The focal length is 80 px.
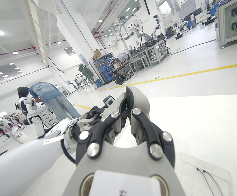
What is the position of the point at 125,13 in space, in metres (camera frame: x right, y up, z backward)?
(0.012, 5.091, -5.395)

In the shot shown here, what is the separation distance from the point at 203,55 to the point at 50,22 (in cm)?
691.0

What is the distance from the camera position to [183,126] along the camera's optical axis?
340 mm

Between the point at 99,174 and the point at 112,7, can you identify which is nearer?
the point at 99,174

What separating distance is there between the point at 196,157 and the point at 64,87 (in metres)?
7.257

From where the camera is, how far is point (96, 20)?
17.925 ft

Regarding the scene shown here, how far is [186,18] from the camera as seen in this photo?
4.470 m

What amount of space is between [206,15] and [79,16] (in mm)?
6199

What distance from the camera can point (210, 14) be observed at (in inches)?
149.72

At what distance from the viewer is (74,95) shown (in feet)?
18.482

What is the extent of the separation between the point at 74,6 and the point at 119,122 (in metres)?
6.242

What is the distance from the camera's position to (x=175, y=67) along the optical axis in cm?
245.9

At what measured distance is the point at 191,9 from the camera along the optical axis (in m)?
4.202

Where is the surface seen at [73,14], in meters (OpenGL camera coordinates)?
(-2.506, 3.696, -3.964)

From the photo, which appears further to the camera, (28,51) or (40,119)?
(28,51)

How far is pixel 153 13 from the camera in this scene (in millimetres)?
4522

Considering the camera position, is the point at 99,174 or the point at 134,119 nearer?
the point at 99,174
